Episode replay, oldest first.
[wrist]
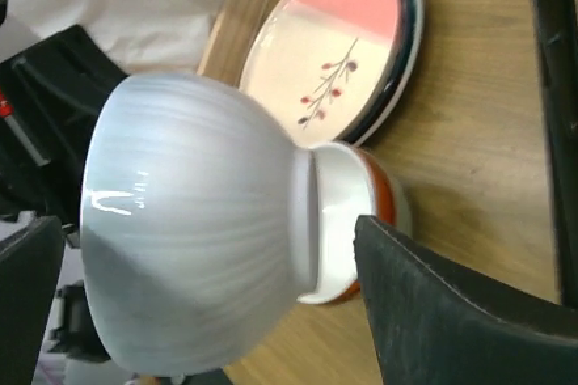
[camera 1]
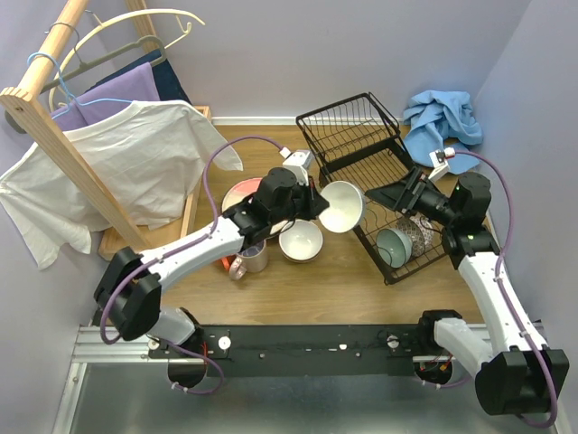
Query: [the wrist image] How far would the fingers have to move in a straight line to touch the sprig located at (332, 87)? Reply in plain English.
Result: 331 millimeters from the fingertips.
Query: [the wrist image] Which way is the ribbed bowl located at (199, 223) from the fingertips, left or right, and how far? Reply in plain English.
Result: 2 millimeters to the left, roughly.
